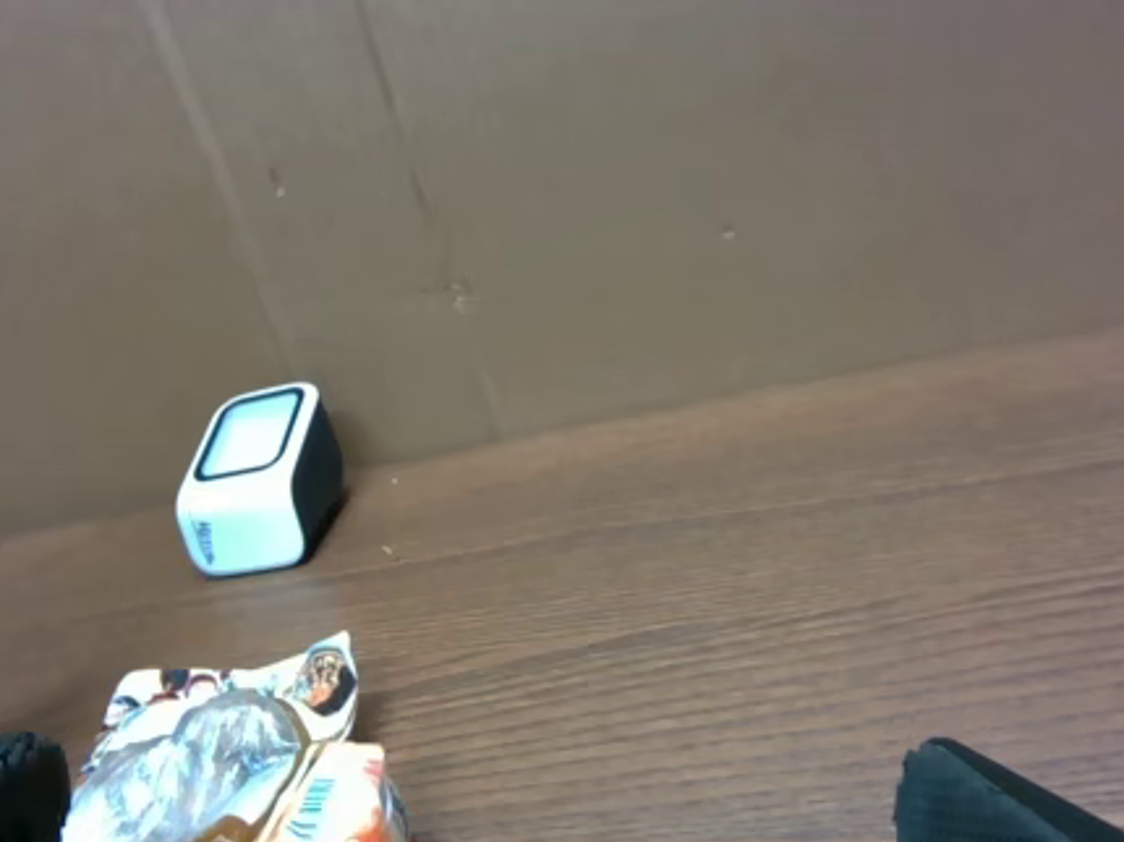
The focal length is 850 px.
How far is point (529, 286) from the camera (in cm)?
60.7
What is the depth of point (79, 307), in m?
0.68
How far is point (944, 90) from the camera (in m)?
0.50
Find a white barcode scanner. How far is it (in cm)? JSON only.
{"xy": [262, 485], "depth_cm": 55.8}
